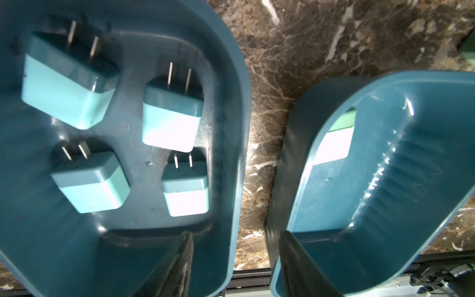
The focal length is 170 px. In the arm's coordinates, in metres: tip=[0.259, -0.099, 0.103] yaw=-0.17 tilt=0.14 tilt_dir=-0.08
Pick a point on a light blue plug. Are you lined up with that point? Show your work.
Light blue plug: pixel (89, 180)
Going straight down, the gripper lands at: (229, 205)
Offset right in the picture ≈ -0.109 m
Offset up in the picture ≈ 0.004 m
Picture right, in the arm's axes = (cos(yaw), sin(yaw)) = (cos(-0.17), sin(-0.17)) = (0.986, -0.169)
Picture up, in the arm's axes = (-sin(yaw), cos(yaw)) = (0.169, 0.986)
Move = offset right × picture right + offset up × picture up = -0.109 × (0.986, -0.169) + 0.004 × (0.169, 0.986) = (-0.107, 0.022) m
Target = tip + move = (0.259, -0.099) + (-0.107, 0.022) = (0.152, -0.077) m
Length of the move = √((-0.107)² + 0.022²) = 0.109 m
Lined up (within 0.02 m)? 0.109 ≥ 0.02, so no
